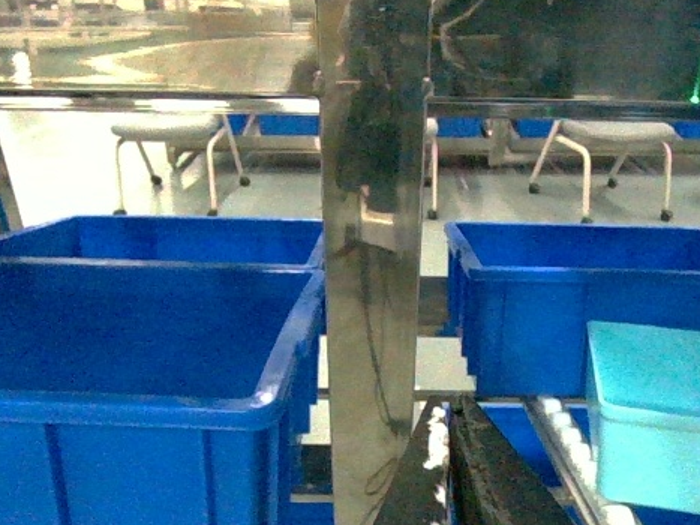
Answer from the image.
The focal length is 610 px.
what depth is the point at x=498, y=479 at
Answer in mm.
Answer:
The point at x=498, y=479 sits about 76 mm away.
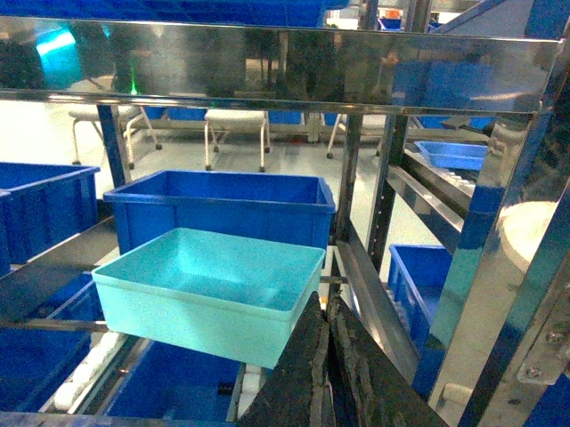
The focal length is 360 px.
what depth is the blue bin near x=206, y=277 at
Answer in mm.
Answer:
The blue bin near x=206, y=277 sits about 767 mm away.
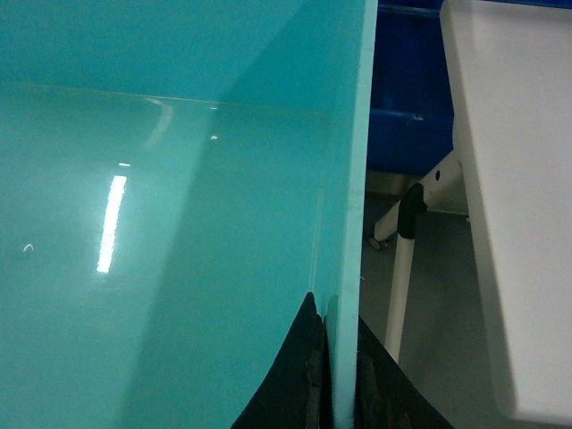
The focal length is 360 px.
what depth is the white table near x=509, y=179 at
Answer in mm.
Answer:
The white table near x=509, y=179 sits about 308 mm away.
